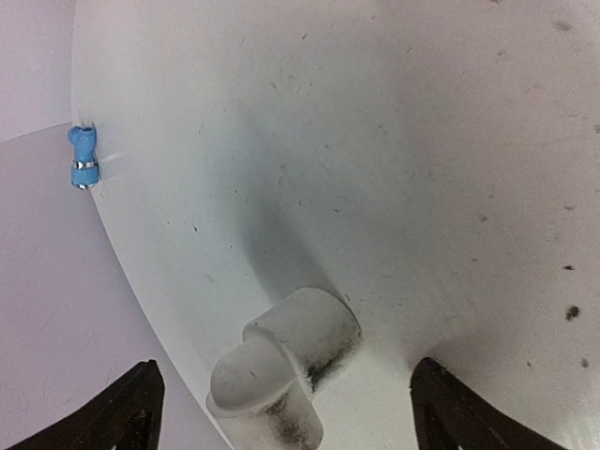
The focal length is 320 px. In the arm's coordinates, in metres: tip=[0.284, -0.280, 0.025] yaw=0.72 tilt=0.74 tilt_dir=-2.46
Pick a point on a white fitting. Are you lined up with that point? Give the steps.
White fitting: at (302, 330)
Spot straight below the gripper: (293, 381)
Offset right in the picture ~ -0.007 m (as if seen from straight overhead; perspective puts the point's pixel right of the landing spot)
Offset up in the picture ~ 0.010 m
Picture right, in the arm's axes = (cos(yaw), sin(yaw)) = (cos(0.72), sin(0.72)) = (0.752, 0.659)
Picture up, in the arm's axes = (-sin(yaw), cos(yaw)) = (-0.659, 0.752)
Move = offset right * picture right + offset up * picture up = -0.007 * (0.752, 0.659) + 0.010 * (-0.659, 0.752) = (-0.012, 0.003) m
Target = tip + move = (0.284, -0.280) + (-0.012, 0.003) = (0.272, -0.277) m
Distance to move = sqrt((-0.012)**2 + 0.003**2) = 0.012 m
Lined up (within 0.02 m)? 0.012 < 0.02, so yes
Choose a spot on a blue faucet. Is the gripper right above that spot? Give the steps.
Blue faucet: at (81, 156)
Spot straight below the gripper: (293, 381)
Offset right in the picture ~ -0.378 m
Offset up in the picture ~ 0.024 m
Picture right, in the arm's axes = (cos(yaw), sin(yaw)) = (cos(0.72), sin(0.72)) = (0.752, 0.659)
Picture up, in the arm's axes = (-sin(yaw), cos(yaw)) = (-0.659, 0.752)
Move = offset right * picture right + offset up * picture up = -0.378 * (0.752, 0.659) + 0.024 * (-0.659, 0.752) = (-0.300, -0.231) m
Target = tip + move = (0.284, -0.280) + (-0.300, -0.231) = (-0.016, -0.511) m
Distance to move = sqrt((-0.300)**2 + (-0.231)**2) = 0.379 m
Lined up (within 0.02 m)? 0.379 >= 0.02, so no
